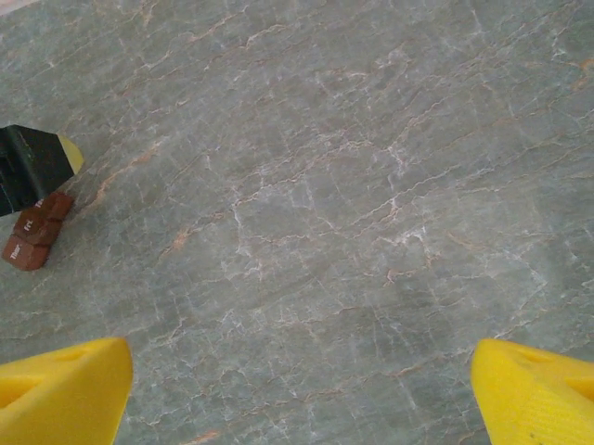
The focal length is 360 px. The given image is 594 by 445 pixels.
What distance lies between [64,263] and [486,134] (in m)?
0.416

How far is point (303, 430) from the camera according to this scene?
27.8 cm

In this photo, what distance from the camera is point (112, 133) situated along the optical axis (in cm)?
38.6

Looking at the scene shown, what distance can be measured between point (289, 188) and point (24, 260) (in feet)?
0.922

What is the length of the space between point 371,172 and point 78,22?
1.333ft

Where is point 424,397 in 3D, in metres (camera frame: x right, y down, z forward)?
(0.089, 0.128, 0.258)

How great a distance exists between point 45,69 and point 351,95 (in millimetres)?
379

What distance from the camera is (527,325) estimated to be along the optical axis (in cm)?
24.8

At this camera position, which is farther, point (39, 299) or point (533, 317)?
point (39, 299)

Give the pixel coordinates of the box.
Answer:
(33, 232)

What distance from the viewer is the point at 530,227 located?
259mm

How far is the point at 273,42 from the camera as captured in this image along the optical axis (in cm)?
34.9

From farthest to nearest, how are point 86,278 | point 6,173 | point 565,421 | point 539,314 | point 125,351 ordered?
1. point 86,278
2. point 6,173
3. point 539,314
4. point 125,351
5. point 565,421

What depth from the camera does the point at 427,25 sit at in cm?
30.8

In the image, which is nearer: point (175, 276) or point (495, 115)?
point (495, 115)

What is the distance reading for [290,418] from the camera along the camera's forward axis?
0.925 ft

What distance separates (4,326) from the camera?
0.381 m

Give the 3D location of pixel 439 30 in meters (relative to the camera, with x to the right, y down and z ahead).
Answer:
(0.117, -0.160, 0.304)
